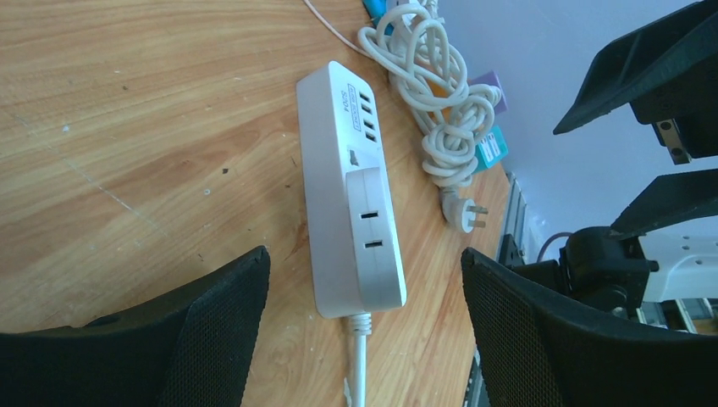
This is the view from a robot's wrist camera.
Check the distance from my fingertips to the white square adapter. about 8 mm
